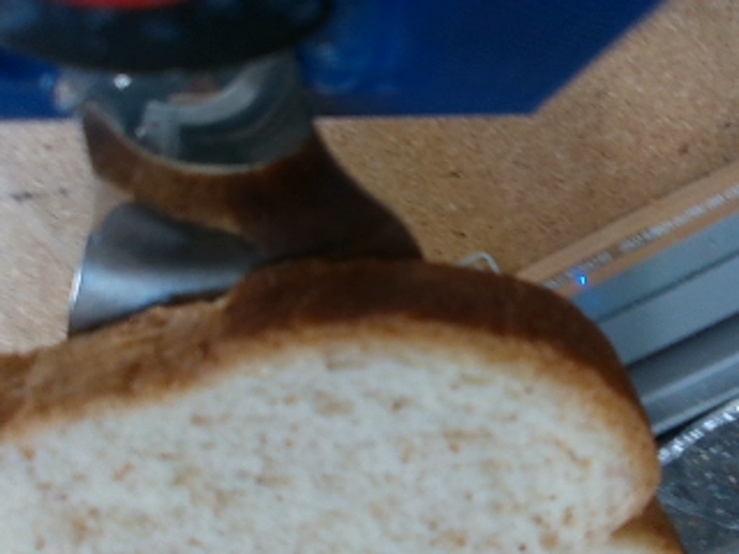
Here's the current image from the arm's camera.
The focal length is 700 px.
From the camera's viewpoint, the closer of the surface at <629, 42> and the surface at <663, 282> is the surface at <663, 282>.
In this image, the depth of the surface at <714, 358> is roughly 17.1 cm.
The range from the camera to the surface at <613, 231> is 23.7 cm.
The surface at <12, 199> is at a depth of 23.7 cm.
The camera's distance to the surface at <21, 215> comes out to 23.9 cm.
